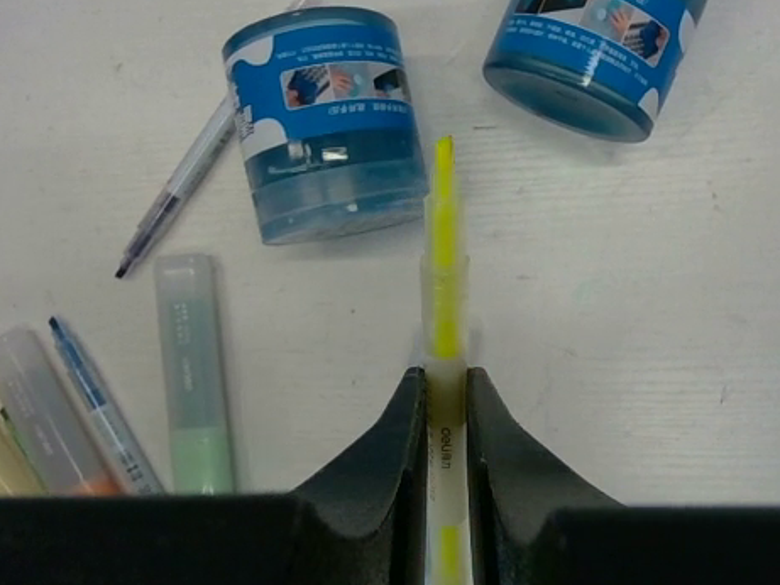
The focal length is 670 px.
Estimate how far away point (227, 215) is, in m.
0.283
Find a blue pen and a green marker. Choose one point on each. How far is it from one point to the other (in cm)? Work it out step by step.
Blue pen: at (109, 426), depth ≈ 28.7 cm
Green marker: at (202, 467), depth ≈ 27.4 cm
Difference across the image ≈ 4.8 cm
Depth difference = 28.7 - 27.4 = 1.3 cm
Total distance = √(difference across the image² + depth difference²) = √(4.8² + 1.3²) = 5.0 cm
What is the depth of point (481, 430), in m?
0.105
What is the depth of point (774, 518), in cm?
3.3
